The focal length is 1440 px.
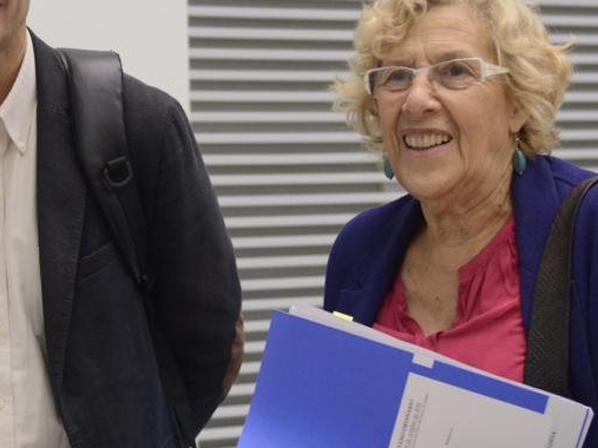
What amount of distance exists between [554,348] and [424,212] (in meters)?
0.39

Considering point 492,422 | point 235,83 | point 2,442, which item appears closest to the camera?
point 492,422

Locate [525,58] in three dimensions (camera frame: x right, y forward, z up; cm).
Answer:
(33, 215, 24)

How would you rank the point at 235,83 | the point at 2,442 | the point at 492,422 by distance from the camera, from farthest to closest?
the point at 235,83
the point at 2,442
the point at 492,422

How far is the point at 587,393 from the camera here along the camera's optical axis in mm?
1960

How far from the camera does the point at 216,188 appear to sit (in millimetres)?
5082

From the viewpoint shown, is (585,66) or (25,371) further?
(585,66)

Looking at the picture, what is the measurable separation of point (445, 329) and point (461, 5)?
1.59 feet

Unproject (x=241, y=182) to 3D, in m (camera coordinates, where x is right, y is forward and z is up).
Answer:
(-0.20, 5.05, 0.15)

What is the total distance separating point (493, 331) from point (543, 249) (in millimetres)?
135

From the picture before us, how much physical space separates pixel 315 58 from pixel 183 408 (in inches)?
111

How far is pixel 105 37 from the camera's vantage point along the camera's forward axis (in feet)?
13.2

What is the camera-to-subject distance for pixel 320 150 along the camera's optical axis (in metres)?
5.27

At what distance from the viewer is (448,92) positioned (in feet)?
7.00

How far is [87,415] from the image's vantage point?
7.67ft

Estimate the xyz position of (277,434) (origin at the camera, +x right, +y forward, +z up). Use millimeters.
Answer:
(-30, 2065, -303)

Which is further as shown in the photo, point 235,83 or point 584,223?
point 235,83

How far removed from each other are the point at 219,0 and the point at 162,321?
8.82 ft

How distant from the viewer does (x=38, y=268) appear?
2398 mm

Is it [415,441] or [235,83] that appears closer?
[415,441]

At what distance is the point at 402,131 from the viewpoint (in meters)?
2.19

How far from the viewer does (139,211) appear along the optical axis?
8.10 ft

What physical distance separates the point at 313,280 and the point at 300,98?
0.65 meters
